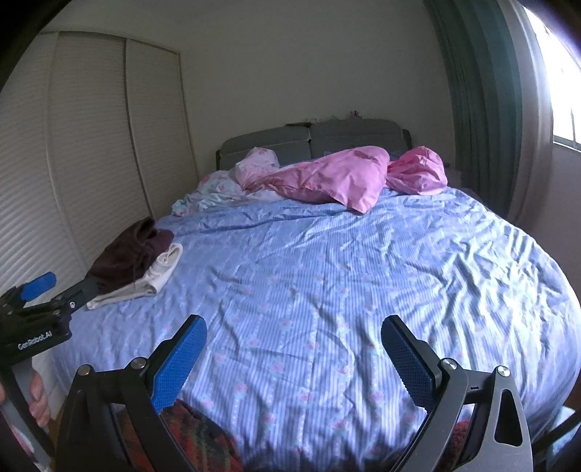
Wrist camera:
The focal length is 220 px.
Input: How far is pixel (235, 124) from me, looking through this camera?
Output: 2.038 m
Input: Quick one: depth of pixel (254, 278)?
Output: 0.512 m
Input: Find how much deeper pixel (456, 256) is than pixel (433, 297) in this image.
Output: 0.079 m
